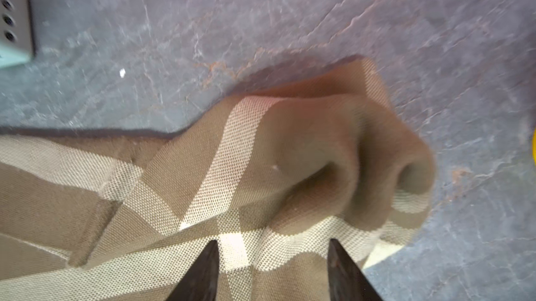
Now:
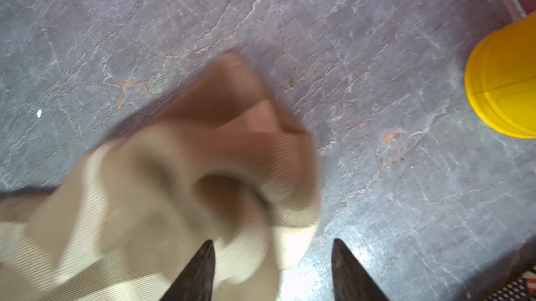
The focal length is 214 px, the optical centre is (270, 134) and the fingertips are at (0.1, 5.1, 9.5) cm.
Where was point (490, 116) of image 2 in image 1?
out of view
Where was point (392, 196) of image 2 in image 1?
[449, 227]
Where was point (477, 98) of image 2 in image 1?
out of view
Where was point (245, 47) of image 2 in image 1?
[337, 59]
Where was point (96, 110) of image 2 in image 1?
[181, 83]
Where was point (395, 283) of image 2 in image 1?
out of view
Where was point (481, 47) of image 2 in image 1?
out of view
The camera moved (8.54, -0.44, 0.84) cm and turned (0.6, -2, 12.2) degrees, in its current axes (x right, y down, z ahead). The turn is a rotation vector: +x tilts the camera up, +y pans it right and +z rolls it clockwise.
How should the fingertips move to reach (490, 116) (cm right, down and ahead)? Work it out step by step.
Same point in image 1: out of view, so can't triangulate
Depth by eye ≈ 17.9 cm
Right of the camera = (x - centre x) * depth / focal length = (490 - 270) * 17.9 / 214 = 18.4 cm
Down from the camera = (y - centre y) * depth / focal length = (116 - 134) * 17.9 / 214 = -1.5 cm
Offset = (right, down, depth) - fingertips = (18.4, -1.5, 17.9) - (0.1, 5.1, 9.5) = (18.3, -6.6, 8.4) cm
Between the fingers? no
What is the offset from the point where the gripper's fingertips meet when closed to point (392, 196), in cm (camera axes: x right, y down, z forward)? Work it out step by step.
Same point in image 1: (449, 227)
Lens distortion: small
Corrected for the turn = (449, 227) rotated by (-0.6, 2, -12.2) degrees = (479, 190)
Shift in x = 479 - 392 = 87 px
Pixels from centre = 479 - 270 = 209 px
Depth = (focal length * move right - pixels from centre * move ahead) / shift = (214 * 8.54 - 209 * 0.84) / 87 = (1827.56 - 175.56) / 87 = 1652 / 87 = 19.0 cm
Right of the camera ≈ 10.8 cm
Down from the camera ≈ 5.2 cm
Offset = (right, down, depth) - fingertips = (10.8, 5.2, 19.0) - (0.1, 5.1, 9.5) = (10.7, 0.1, 9.5) cm
Between the fingers? no
